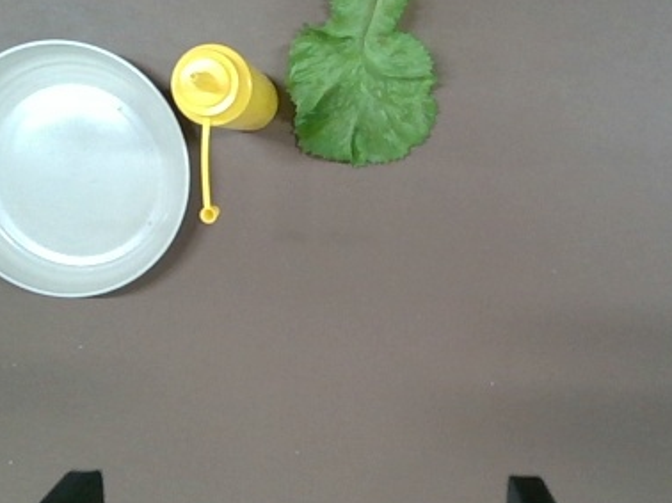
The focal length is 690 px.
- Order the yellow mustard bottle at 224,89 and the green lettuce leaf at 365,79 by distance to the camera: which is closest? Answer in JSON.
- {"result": "yellow mustard bottle"}
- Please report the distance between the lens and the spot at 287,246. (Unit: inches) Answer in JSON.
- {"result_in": 22.1}
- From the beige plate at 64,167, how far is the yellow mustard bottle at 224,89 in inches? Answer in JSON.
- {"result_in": 8.8}
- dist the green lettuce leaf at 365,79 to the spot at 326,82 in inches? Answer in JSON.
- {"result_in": 1.2}
